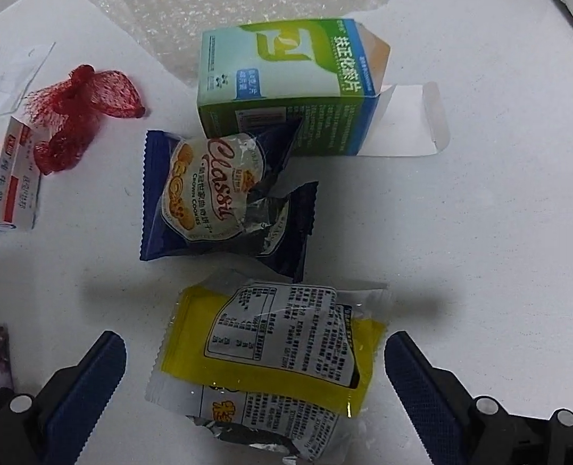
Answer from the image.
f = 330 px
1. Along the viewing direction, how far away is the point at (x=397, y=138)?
It's 0.167m away.
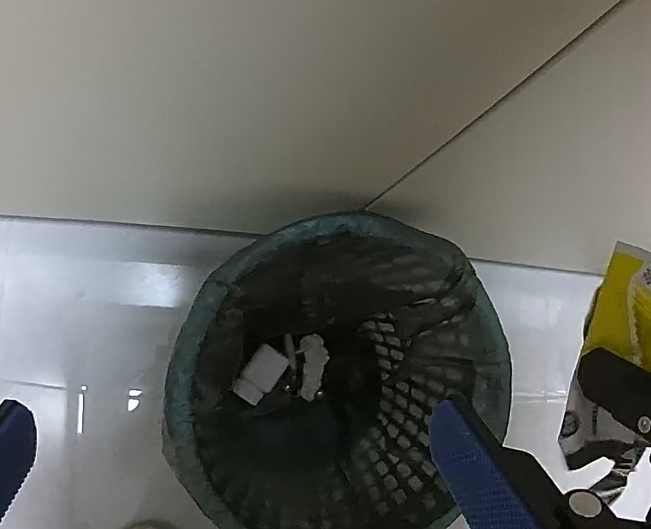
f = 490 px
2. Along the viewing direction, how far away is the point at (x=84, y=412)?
It's 0.501m away.
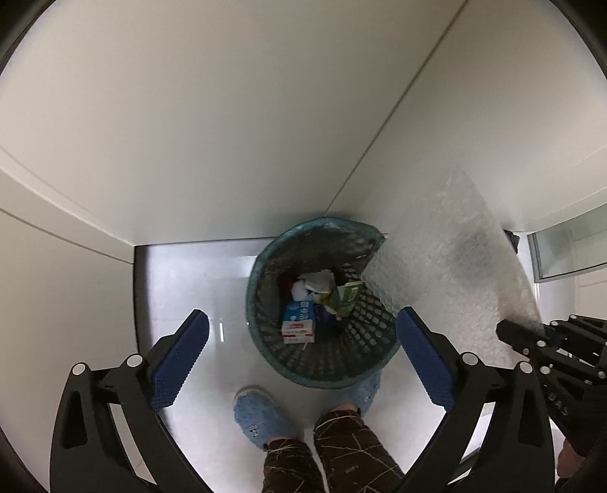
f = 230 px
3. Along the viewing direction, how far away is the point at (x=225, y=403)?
It's 0.493m away.
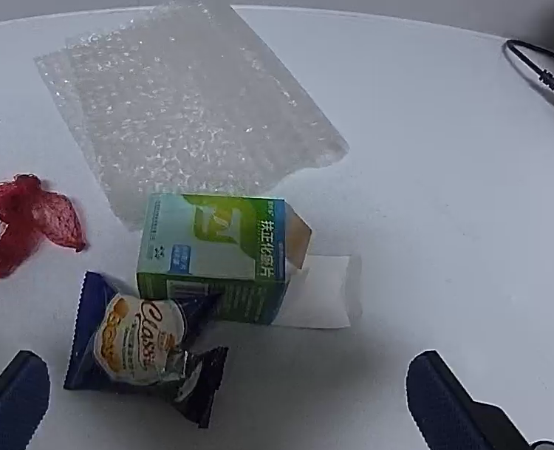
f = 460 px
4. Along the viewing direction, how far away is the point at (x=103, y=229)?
It's 0.272m away.
